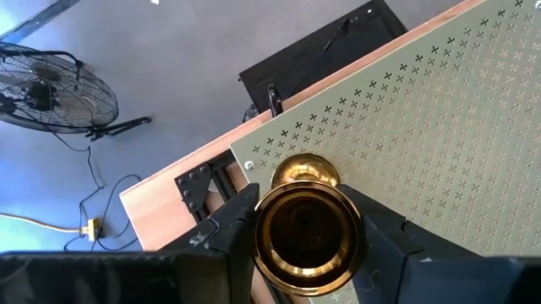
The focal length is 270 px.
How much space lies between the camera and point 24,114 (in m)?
1.106

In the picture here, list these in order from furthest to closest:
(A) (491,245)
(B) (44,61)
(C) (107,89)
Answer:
1. (C) (107,89)
2. (B) (44,61)
3. (A) (491,245)

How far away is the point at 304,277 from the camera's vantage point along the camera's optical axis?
7.9cm

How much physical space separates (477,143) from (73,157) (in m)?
1.793

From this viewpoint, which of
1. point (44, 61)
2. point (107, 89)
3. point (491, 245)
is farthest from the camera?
point (107, 89)

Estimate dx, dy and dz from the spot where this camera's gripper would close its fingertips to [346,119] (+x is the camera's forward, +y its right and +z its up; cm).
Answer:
(14.9, 6.0, 5.2)

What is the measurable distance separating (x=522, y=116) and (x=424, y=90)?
0.275 feet

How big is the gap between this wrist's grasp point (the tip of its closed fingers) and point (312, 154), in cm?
15.6

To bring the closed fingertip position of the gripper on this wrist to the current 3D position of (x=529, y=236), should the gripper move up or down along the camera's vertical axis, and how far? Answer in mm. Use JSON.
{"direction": "down", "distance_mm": 51}

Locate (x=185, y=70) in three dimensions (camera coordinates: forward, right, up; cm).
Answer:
(143.2, -45.5, 44.2)

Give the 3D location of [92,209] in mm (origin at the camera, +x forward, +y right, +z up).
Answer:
(1474, -977, -300)

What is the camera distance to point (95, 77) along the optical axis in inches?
55.79

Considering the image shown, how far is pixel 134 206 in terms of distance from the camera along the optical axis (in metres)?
0.437

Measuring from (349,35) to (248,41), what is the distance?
740 millimetres

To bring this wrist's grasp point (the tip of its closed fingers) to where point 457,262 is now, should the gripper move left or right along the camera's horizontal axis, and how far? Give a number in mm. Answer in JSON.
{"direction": "right", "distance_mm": 20}

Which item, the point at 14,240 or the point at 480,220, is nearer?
the point at 480,220

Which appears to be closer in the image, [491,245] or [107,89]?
[491,245]

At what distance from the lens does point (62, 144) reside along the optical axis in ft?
4.957

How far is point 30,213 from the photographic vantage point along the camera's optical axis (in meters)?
1.524

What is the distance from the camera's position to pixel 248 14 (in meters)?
1.388

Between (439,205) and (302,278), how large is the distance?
21.8 cm

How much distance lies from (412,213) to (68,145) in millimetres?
1780

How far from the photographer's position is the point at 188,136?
1.418 m

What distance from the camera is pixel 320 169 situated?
0.251 meters

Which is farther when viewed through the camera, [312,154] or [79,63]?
[79,63]

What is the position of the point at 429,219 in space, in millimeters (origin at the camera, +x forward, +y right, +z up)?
(246, 143, -58)

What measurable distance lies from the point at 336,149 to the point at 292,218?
0.186 metres
